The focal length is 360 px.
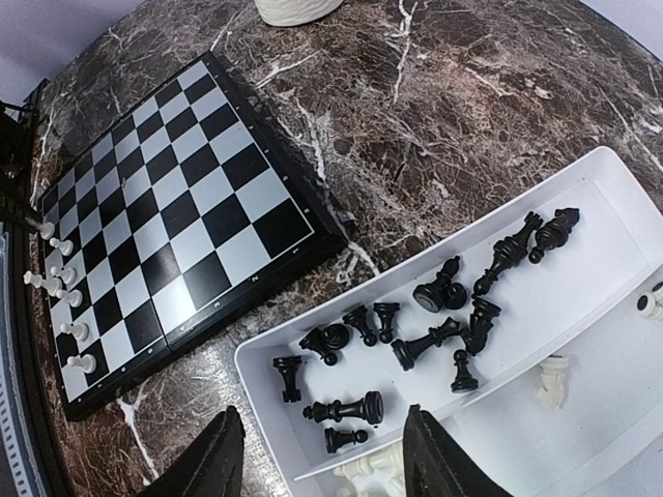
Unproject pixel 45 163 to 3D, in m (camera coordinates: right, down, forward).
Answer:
(-0.405, -0.126, 0.400)

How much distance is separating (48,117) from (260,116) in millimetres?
460

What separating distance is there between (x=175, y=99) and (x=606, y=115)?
15.55 inches

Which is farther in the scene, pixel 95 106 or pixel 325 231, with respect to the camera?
pixel 95 106

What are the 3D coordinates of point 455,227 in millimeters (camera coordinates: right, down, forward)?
(86, -14, 218)

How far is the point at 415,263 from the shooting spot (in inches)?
7.28

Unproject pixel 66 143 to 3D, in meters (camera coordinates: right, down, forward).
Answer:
(-0.358, -0.149, 0.395)

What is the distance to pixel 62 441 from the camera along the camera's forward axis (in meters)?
0.24

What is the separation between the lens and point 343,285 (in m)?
0.22

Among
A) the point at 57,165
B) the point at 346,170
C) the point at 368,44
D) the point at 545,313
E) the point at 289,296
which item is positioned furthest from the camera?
the point at 57,165

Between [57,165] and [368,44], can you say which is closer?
[368,44]

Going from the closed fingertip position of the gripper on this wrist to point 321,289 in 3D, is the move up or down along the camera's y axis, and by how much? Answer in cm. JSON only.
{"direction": "up", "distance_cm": 2.6}

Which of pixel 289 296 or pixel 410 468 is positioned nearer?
pixel 410 468

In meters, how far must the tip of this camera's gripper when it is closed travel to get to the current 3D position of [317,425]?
0.11

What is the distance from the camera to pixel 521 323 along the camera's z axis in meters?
0.18

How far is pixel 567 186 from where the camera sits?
199mm

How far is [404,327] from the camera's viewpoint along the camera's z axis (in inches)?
7.93

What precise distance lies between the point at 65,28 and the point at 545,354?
0.88m

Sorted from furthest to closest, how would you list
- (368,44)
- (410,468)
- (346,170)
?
1. (368,44)
2. (346,170)
3. (410,468)

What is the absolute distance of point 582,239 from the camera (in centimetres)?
18.7

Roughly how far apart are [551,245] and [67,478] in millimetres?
437

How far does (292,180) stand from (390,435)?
0.17m

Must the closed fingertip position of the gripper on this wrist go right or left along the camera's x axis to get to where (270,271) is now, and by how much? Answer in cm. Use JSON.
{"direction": "left", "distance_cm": 3.2}

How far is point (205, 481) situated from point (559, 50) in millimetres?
383

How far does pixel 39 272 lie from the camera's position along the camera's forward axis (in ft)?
0.97

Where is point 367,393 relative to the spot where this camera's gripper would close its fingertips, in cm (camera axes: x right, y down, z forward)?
(2.5, 2.8, 9.0)

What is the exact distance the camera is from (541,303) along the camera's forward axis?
183 mm
